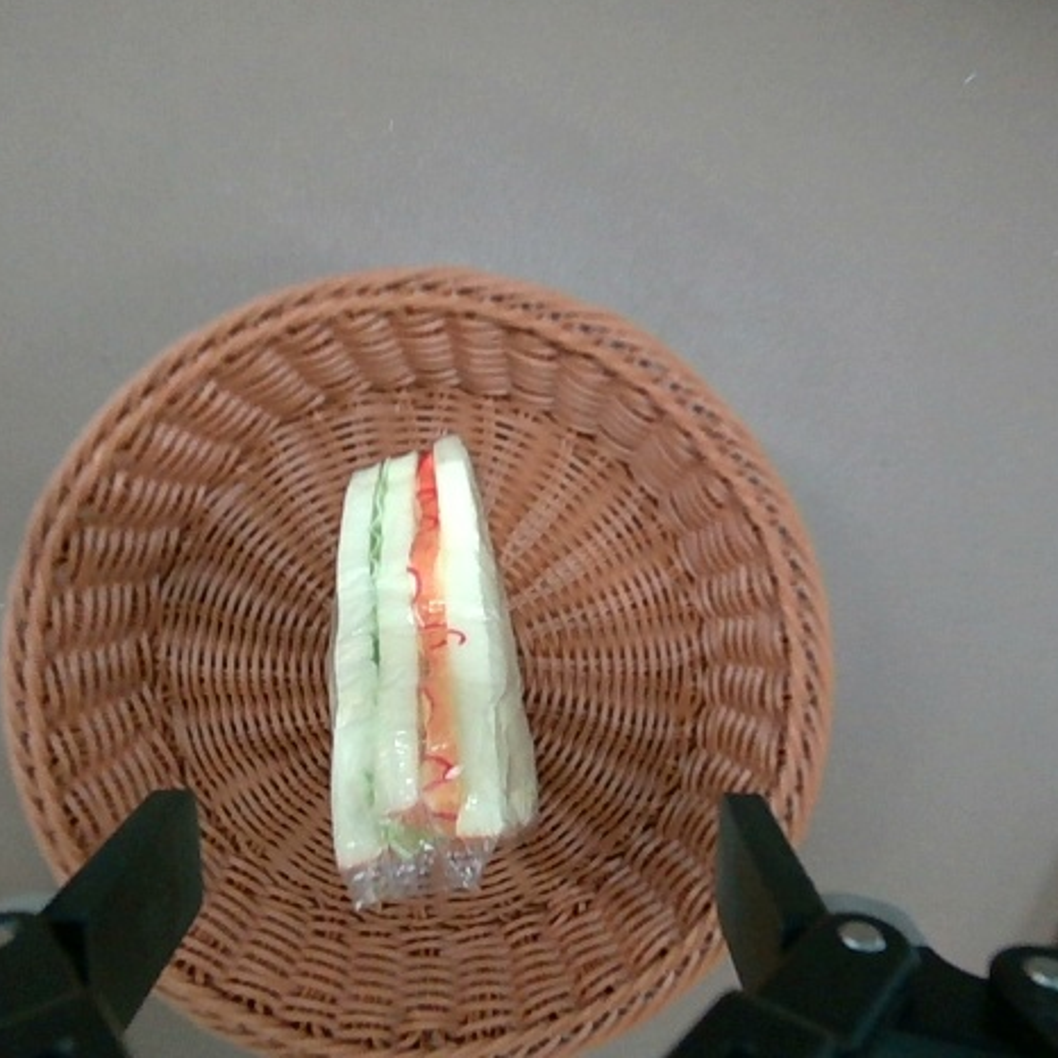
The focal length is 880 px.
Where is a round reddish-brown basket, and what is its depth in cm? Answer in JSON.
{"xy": [169, 620], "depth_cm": 34.8}
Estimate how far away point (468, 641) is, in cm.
26.1
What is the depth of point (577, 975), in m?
0.330
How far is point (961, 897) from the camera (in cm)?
37.6
